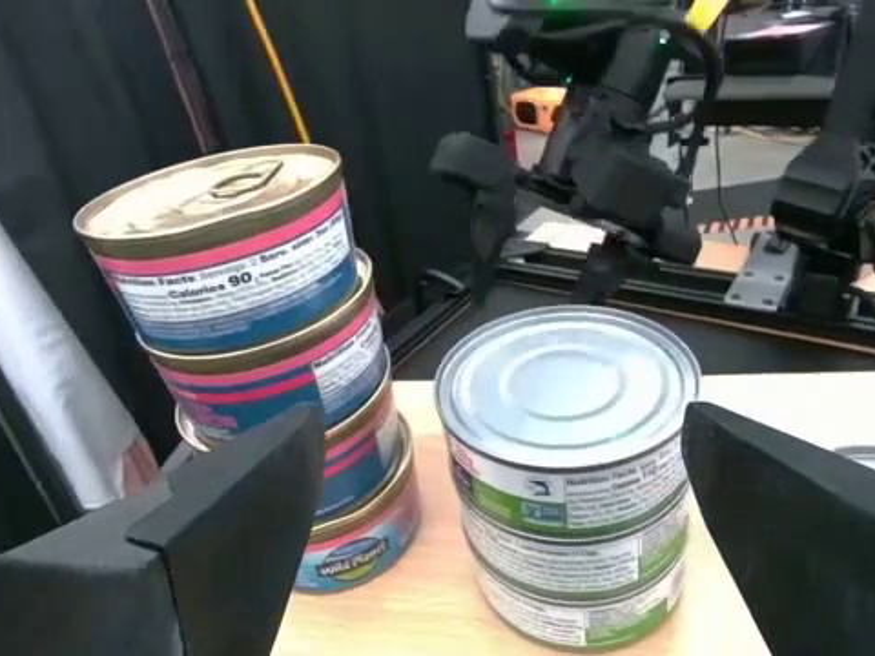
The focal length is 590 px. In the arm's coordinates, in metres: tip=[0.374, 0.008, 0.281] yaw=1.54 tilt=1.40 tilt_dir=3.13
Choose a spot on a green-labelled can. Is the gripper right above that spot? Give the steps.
Green-labelled can: at (600, 625)
Going straight down, the gripper lands: below the picture
Error right in the picture ≈ 0.030 m
Error up in the picture ≈ 0.042 m
Picture right, in the arm's axes = (cos(yaw), sin(yaw)) = (cos(1.54), sin(1.54)) = (0.031, 1.000)
Picture up, in the arm's axes = (-sin(yaw), cos(yaw)) = (-1.000, 0.031)
Move = error right × picture right + error up × picture up = 0.030 × (0.031, 1.000) + 0.042 × (-1.000, 0.031) = (-0.041, 0.031) m
Target = tip + move = (0.374, 0.008) + (-0.041, 0.031) = (0.333, 0.039) m
Distance to move = √((-0.041)² + 0.031²) = 0.051 m
Lined up (within 0.02 m)? 0.051 ≥ 0.02, so no
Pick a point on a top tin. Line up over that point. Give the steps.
Top tin: at (569, 383)
Going straight down, the gripper lands: below the picture
Error right in the picture ≈ 0.027 m
Error up in the picture ≈ 0.082 m
Picture right, in the arm's axes = (cos(yaw), sin(yaw)) = (cos(1.54), sin(1.54)) = (0.031, 1.000)
Picture up, in the arm's axes = (-sin(yaw), cos(yaw)) = (-1.000, 0.031)
Move = error right × picture right + error up × picture up = 0.027 × (0.031, 1.000) + 0.082 × (-1.000, 0.031) = (-0.081, 0.030) m
Target = tip + move = (0.374, 0.008) + (-0.081, 0.030) = (0.293, 0.038) m
Distance to move = √((-0.081)² + 0.030²) = 0.086 m
Already lined up (within 0.02 m)? 0.086 ≥ 0.02, so no
